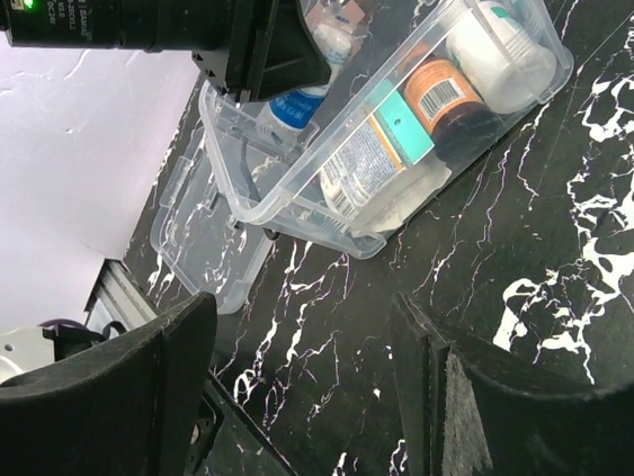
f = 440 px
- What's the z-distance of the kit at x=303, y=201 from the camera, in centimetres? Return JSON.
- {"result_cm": 27.3}
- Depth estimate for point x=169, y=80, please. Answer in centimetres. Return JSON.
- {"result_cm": 68.3}
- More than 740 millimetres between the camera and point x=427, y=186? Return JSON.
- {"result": false}
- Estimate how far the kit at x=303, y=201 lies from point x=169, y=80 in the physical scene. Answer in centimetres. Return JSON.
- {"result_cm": 51.1}
